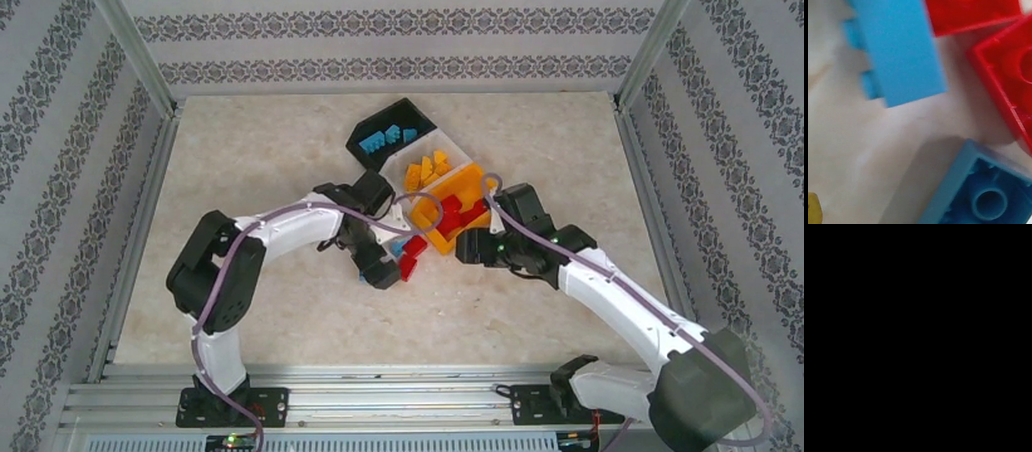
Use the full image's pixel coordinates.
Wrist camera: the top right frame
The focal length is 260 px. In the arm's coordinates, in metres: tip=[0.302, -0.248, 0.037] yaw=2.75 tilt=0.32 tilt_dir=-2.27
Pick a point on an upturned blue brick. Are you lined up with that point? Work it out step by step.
Upturned blue brick: pixel (969, 217)
Spot straight below the gripper: (947, 204)
Gap right in the picture: about 0.009 m
Gap up in the picture: about -0.005 m
Picture right, in the arm's axes = (cos(yaw), sin(yaw)) = (cos(2.75), sin(2.75)) = (-0.924, 0.382)
Picture up, in the arm's axes = (-sin(yaw), cos(yaw)) = (-0.382, -0.924)
Move = gap right * picture right + gap up * picture up = 0.009 * (-0.924, 0.382) + (-0.005) * (-0.382, -0.924) = (-0.006, 0.008) m
Target = tip + move = (0.302, -0.248) + (-0.006, 0.008) = (0.296, -0.240) m
Distance to move = sqrt((-0.006)^2 + 0.008^2) = 0.010 m
Lined up (within 0.02 m)? 0.010 < 0.02, so yes
